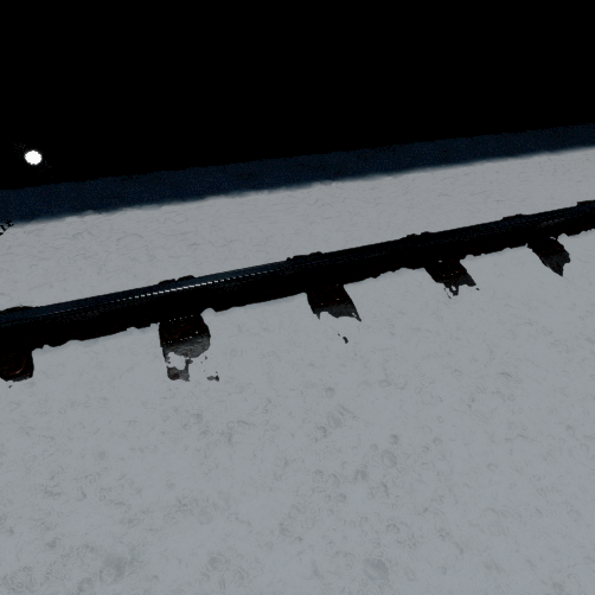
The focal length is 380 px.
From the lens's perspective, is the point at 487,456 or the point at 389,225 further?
the point at 389,225

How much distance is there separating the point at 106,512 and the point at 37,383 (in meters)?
0.71

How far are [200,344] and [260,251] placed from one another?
2.60ft

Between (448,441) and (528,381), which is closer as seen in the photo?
(448,441)

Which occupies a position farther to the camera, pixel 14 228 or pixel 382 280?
pixel 14 228

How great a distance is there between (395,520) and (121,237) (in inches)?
88.9

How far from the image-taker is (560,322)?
2.29m

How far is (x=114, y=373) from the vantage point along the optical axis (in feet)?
5.92

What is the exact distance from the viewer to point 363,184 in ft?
11.1

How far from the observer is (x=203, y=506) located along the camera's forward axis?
148 cm

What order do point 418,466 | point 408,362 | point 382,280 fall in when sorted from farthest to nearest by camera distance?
point 382,280
point 408,362
point 418,466

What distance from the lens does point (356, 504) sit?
1529 millimetres

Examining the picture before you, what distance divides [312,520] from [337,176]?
9.20ft

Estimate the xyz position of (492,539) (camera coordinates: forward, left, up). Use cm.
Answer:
(150, -74, -93)

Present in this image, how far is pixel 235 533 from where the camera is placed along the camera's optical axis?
1.45 metres

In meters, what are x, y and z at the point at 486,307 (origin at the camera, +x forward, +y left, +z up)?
(2.32, -1.13, -0.06)

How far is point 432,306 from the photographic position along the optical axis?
2.30 m

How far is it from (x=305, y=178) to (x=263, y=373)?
2.08m

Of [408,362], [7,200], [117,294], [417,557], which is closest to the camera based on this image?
[417,557]

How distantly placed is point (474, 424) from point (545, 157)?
3501mm

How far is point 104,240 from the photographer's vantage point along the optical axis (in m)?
2.48

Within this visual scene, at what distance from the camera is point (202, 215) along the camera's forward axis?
2.81 meters

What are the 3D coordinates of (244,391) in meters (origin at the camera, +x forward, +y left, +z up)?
(1.82, 0.26, -0.45)
